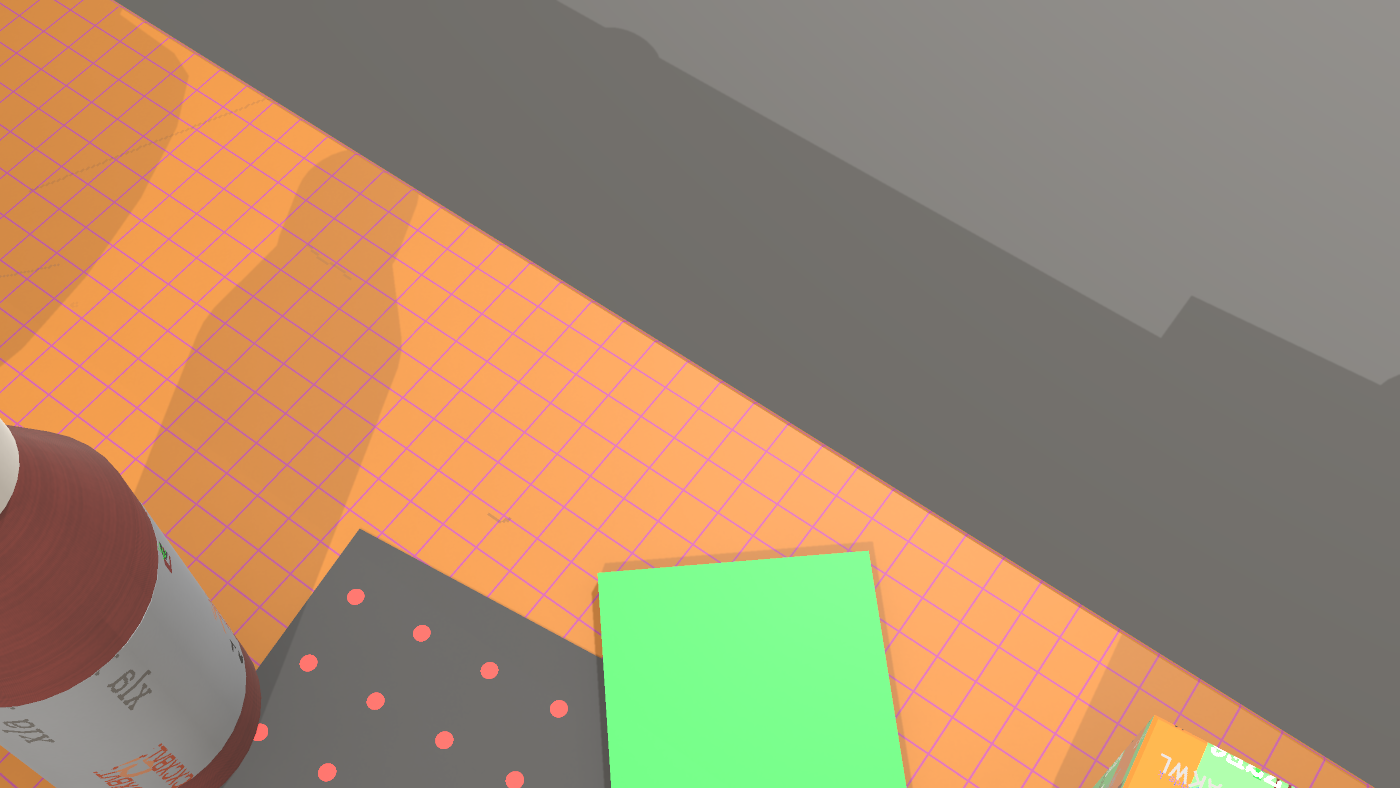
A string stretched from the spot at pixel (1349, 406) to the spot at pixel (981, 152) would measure 199 mm.
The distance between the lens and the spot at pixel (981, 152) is 704 mm.
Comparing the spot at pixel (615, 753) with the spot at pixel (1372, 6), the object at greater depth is the spot at pixel (1372, 6).
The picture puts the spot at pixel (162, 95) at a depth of 462 mm.
